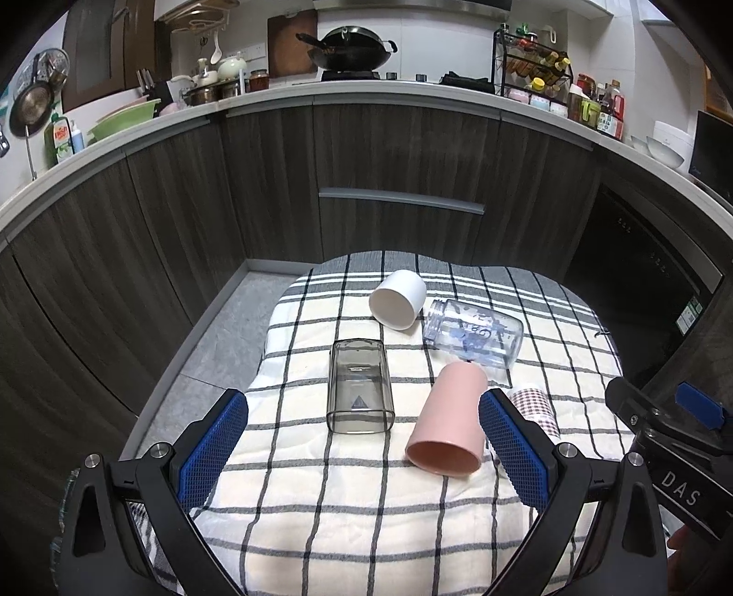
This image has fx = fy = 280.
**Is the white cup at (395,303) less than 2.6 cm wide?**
nope

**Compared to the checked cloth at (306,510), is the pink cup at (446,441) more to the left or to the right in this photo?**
right

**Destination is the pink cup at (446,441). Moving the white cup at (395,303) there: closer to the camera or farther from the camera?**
closer

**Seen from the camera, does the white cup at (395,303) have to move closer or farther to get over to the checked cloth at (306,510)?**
closer

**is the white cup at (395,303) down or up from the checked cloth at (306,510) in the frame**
up

